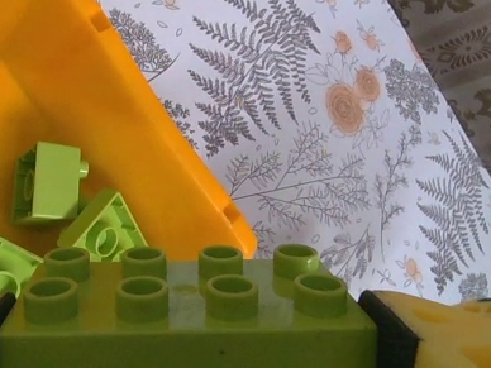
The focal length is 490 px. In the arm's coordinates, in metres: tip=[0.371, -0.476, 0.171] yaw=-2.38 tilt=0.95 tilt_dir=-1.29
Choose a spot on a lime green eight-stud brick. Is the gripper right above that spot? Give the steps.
Lime green eight-stud brick: pixel (186, 344)
Spot straight below the gripper: (187, 316)
Gap right in the image ≈ -0.011 m
Gap up in the image ≈ -0.004 m
Image right, in the arm's axes = (cos(yaw), sin(yaw)) = (cos(-2.38), sin(-2.38)) = (-0.724, -0.690)
Image up, in the arm's axes = (-sin(yaw), cos(yaw)) = (0.690, -0.724)
Move = gap right × image right + gap up × image up = -0.011 × (-0.724, -0.690) + (-0.004) × (0.690, -0.724) = (0.005, 0.010) m
Target = tip + move = (0.371, -0.476) + (0.005, 0.010) = (0.376, -0.466) m
Distance to move = √(0.005² + 0.010²) = 0.011 m
Lined up (within 0.02 m)? 0.011 < 0.02, so yes
